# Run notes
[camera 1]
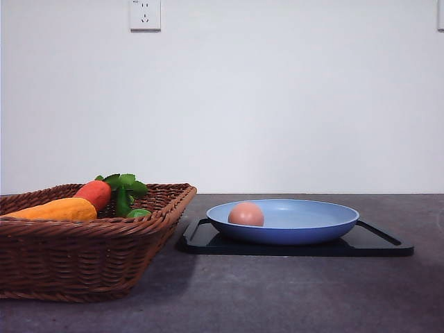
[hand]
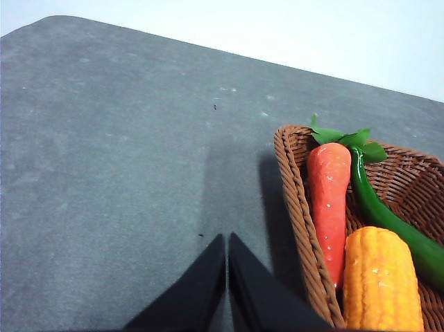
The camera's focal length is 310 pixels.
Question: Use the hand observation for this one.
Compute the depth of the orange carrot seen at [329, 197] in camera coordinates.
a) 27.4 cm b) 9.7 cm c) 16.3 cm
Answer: a) 27.4 cm

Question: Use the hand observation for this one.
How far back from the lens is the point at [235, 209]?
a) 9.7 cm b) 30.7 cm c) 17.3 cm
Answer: b) 30.7 cm

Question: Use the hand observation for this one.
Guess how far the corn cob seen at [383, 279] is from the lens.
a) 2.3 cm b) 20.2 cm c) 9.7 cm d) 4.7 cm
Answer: b) 20.2 cm

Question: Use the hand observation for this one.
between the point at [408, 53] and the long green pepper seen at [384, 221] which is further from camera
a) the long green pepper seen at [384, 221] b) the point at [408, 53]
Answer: b) the point at [408, 53]

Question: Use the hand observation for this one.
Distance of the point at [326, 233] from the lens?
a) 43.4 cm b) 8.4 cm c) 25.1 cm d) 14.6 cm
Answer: c) 25.1 cm

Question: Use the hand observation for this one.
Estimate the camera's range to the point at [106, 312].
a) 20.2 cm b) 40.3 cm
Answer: a) 20.2 cm

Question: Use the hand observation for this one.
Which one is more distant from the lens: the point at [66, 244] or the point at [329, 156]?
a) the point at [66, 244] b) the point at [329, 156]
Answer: b) the point at [329, 156]

